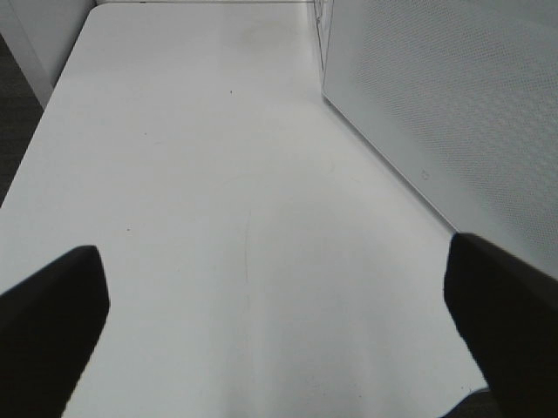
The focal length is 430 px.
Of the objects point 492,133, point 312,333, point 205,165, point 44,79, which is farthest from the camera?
point 44,79

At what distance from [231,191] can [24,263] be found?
0.682 ft

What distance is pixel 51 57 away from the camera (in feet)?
1.930

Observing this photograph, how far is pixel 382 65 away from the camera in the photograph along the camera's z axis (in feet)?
1.382

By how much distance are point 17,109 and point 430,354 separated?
1860 millimetres

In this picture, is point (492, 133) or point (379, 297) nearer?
point (492, 133)

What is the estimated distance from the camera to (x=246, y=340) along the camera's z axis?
0.365 metres

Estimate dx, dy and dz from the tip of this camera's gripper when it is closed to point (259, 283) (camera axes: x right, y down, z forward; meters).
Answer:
(-0.017, 0.055, 0.276)

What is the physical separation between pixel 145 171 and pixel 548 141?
0.381 metres

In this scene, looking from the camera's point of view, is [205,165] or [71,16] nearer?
[205,165]

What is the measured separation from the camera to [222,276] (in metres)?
0.402

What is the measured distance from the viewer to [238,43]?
63.6cm

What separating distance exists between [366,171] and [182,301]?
0.241m

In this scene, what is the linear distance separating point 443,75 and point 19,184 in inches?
17.31

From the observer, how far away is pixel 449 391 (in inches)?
13.43

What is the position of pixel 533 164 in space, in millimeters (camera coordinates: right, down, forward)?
(182, -18, 309)

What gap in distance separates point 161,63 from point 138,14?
0.455 feet

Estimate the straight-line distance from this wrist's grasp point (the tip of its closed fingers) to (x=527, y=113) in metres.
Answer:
0.261

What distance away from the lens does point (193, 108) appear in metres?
0.549

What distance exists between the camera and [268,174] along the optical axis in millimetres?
480

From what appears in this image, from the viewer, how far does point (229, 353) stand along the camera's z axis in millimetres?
357

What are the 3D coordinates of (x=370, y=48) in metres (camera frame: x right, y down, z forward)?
(0.092, -0.140, 0.427)

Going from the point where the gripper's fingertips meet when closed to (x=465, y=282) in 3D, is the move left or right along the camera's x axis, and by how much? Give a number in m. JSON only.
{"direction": "right", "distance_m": 0.049}

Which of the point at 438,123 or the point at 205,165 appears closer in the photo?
the point at 438,123

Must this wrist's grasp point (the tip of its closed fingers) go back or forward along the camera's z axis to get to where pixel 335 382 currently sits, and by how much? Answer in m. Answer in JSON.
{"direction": "forward", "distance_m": 0.223}

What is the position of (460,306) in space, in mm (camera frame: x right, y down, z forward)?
(49, 31, 116)

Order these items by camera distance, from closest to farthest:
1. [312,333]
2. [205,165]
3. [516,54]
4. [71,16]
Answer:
[516,54] < [312,333] < [205,165] < [71,16]
